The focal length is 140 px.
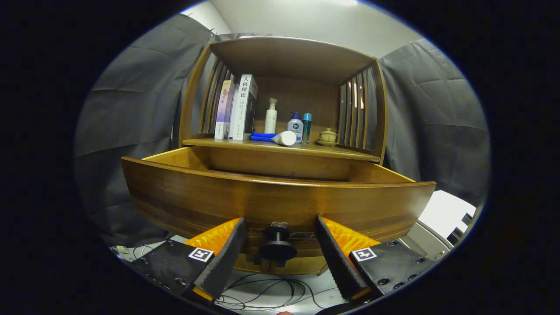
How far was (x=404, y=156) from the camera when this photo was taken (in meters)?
0.767

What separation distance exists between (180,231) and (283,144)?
29.9cm

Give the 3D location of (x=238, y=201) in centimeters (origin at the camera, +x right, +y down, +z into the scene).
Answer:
(-4.4, 4.2, 13.2)

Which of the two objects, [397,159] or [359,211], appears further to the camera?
[397,159]

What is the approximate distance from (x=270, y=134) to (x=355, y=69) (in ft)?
1.547

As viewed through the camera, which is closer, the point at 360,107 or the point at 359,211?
the point at 359,211

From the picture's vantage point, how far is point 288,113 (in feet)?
2.110

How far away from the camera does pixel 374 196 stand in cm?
13.7

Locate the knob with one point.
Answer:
[277,247]

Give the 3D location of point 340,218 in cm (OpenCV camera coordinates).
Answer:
(6.3, 7.2, 14.1)

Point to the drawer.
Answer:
[280, 201]

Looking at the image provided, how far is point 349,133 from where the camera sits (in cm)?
52.4

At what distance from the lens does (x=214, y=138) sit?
426mm

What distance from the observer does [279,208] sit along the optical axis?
135 mm

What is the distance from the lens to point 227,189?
0.129 metres

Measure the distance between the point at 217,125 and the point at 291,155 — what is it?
10.67 inches

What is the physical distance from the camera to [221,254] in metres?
0.069

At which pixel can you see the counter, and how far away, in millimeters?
[218,143], 317 millimeters

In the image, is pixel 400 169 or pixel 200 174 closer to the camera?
pixel 200 174

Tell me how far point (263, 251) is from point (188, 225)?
109 mm

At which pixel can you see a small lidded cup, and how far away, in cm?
(327, 136), 55.6 cm
